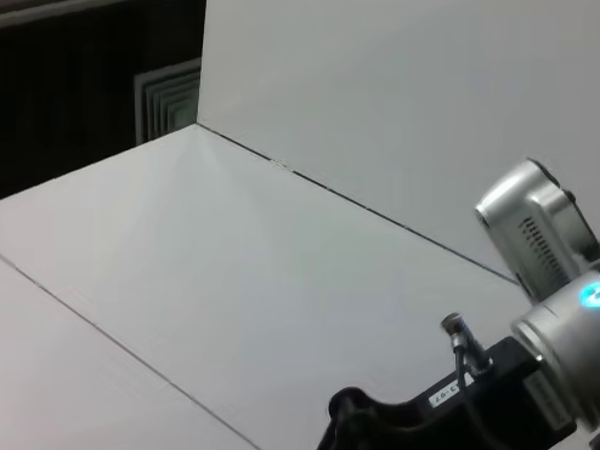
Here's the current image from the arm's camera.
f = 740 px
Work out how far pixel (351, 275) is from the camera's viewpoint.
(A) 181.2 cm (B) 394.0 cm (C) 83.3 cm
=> C
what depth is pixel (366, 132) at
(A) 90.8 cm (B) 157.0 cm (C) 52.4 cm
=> A
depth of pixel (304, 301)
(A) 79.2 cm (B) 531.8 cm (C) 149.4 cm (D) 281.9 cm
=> A
